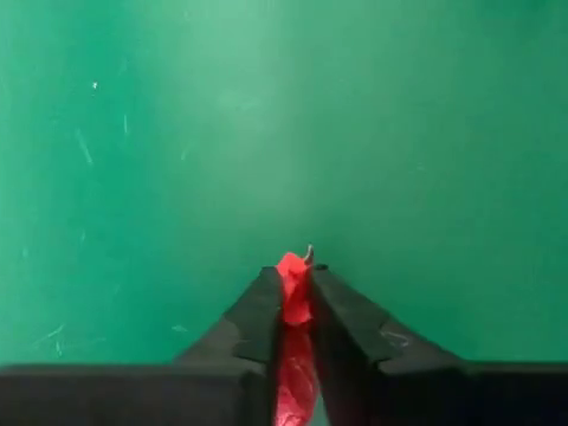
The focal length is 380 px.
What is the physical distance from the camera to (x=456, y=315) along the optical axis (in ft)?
0.423

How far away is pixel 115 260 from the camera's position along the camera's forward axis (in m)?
0.126

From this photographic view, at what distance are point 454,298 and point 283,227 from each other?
0.061 meters

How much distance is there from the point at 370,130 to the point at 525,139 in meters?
0.055

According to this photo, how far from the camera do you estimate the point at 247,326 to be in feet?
0.229

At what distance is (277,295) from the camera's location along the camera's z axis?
86mm

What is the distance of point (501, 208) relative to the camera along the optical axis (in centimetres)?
13.5

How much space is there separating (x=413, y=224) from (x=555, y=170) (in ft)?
0.177

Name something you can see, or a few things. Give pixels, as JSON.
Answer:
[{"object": "red candy bar", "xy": [291, 320]}]

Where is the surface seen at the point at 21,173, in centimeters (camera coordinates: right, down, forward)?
(-9.2, -1.4, 12.8)

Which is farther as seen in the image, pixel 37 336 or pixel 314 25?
pixel 314 25

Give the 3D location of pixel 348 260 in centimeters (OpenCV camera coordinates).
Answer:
(2.1, 1.6, 13.0)

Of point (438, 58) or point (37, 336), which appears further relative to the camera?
point (438, 58)

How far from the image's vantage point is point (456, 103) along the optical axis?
0.459ft

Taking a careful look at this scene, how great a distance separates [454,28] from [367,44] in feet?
0.108

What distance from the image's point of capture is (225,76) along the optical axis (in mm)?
137

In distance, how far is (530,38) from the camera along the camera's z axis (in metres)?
0.145
